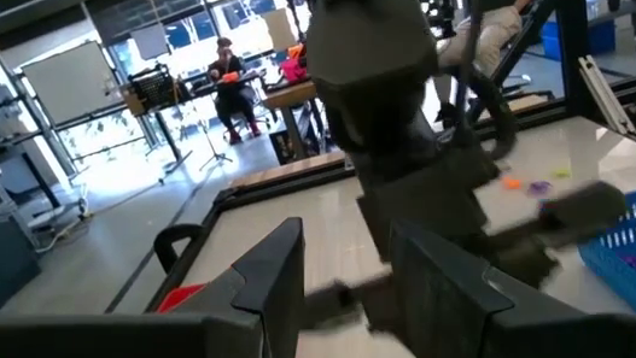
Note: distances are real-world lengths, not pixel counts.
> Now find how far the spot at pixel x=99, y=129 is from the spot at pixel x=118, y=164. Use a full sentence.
The straight-line distance between the spot at pixel x=118, y=164 and the spot at pixel x=99, y=129 is 0.40 metres.
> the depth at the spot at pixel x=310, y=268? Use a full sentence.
Seen from the camera, the spot at pixel x=310, y=268 lies at a depth of 0.54 metres.
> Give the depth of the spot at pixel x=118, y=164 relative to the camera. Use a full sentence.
In camera coordinates, the spot at pixel x=118, y=164 has a depth of 3.80 metres.
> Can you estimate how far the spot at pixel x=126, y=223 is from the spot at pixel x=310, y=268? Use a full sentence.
The vector from the spot at pixel x=310, y=268 to the spot at pixel x=126, y=223 has a length of 2.55 metres.
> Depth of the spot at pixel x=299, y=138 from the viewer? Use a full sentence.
The distance from the camera to the spot at pixel x=299, y=138 is 2.16 metres.
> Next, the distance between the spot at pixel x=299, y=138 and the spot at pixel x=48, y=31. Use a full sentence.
Taking depth into account, the spot at pixel x=299, y=138 and the spot at pixel x=48, y=31 are 2.96 metres apart.
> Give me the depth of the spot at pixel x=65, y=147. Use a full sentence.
The camera is separated from the spot at pixel x=65, y=147 by 3.56 metres.
